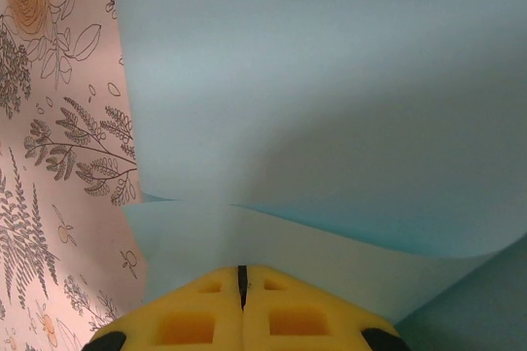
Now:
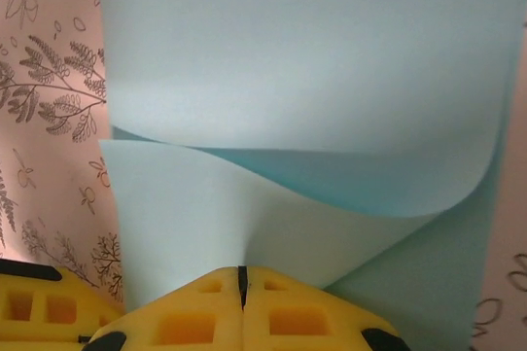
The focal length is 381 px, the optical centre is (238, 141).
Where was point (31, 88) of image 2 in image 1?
[68, 148]
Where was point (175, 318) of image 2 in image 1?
on the gripper
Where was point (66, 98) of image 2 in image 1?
[103, 161]
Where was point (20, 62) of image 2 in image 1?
[56, 122]
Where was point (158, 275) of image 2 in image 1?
hidden
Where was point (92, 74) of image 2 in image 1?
[129, 140]
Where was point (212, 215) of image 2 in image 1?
hidden
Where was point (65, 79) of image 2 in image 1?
[102, 142]
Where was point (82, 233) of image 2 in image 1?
[124, 295]
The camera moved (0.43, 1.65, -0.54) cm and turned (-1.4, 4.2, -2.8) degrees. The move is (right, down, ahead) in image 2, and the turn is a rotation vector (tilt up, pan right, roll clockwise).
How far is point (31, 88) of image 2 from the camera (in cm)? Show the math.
Same point in image 1: (68, 148)
Lens distortion: small
With the camera's turn undone = (68, 148) rotated by (1.4, -4.2, 2.8) degrees = (33, 129)
Disparity in y = 129 − 88 = 41 px
Pixels from centre = 129 − 141 = -12 px
Depth = (focal length × move down − pixels from centre × move ahead) ÷ disparity = (381 × 1.65 − (-12) × (-0.54)) ÷ 41 = (628.65 − 6.48) ÷ 41 = 622.17 ÷ 41 = 15.2 cm
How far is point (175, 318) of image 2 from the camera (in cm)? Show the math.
Same point in image 1: it moves with the camera, so can't triangulate
Depth by eye ≈ 7.0 cm
